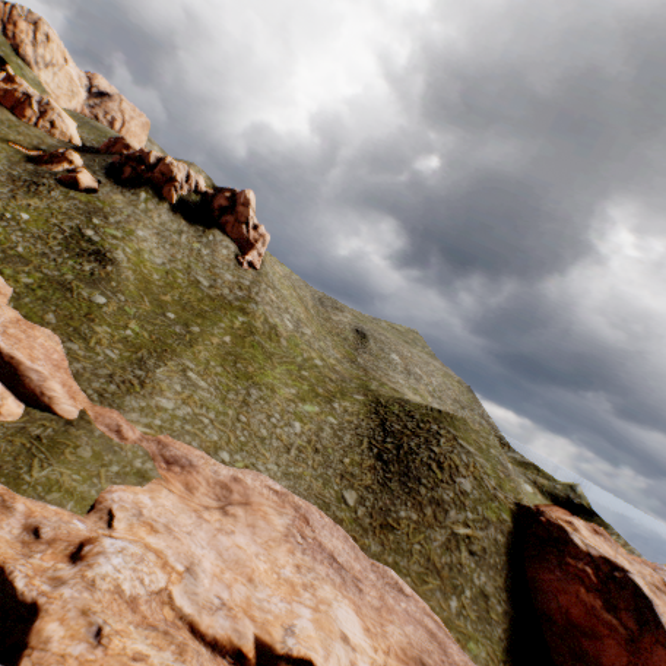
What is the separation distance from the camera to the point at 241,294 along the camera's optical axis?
5614 cm

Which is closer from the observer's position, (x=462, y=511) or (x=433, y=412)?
(x=462, y=511)

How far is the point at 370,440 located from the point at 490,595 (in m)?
14.6

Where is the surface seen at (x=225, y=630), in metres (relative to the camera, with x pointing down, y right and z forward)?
(12.01, -4.37, 18.26)

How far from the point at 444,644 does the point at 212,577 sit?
1357 centimetres

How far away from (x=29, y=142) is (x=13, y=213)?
24111 mm

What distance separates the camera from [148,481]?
25.7 meters

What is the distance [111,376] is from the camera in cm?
3215

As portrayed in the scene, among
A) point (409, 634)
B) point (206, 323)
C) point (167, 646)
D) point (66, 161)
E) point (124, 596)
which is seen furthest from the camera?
point (66, 161)

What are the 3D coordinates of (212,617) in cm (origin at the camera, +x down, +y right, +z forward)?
(1159, -494, 1841)

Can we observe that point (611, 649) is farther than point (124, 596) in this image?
Yes

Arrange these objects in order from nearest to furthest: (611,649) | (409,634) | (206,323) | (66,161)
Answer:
(409,634)
(611,649)
(206,323)
(66,161)

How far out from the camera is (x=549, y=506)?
44881 mm

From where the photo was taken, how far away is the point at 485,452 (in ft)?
150

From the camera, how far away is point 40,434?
80.5ft

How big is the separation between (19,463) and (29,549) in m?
6.67

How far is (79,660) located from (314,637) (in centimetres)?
1027

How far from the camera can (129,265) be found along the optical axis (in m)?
46.9

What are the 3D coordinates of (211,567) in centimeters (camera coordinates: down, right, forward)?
(1092, -571, 2109)

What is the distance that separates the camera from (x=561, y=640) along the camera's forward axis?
32.9 m

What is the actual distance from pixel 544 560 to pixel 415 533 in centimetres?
1120

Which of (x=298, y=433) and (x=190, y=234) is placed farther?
(x=190, y=234)

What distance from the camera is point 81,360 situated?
3216cm
